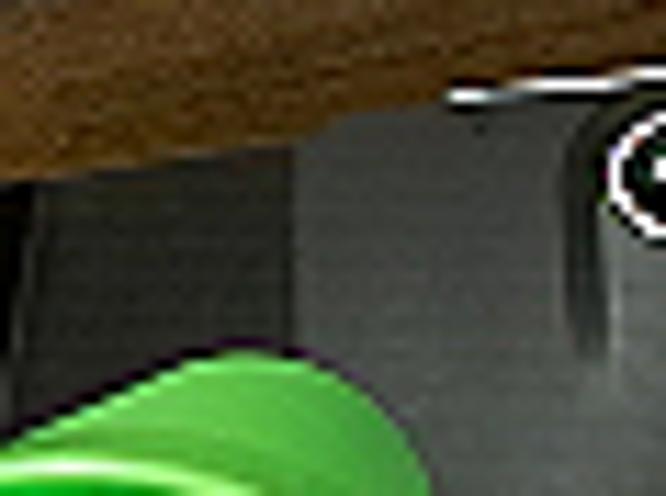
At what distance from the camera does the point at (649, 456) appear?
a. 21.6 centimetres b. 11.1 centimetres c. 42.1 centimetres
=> c
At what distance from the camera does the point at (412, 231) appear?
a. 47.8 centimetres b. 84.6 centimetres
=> a
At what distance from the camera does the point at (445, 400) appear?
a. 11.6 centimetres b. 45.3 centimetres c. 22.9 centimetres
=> b
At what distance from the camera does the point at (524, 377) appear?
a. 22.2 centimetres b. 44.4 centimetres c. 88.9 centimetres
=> b
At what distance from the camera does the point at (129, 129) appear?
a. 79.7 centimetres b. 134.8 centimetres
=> a
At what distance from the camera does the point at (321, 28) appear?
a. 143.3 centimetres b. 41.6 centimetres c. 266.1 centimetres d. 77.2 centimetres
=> d
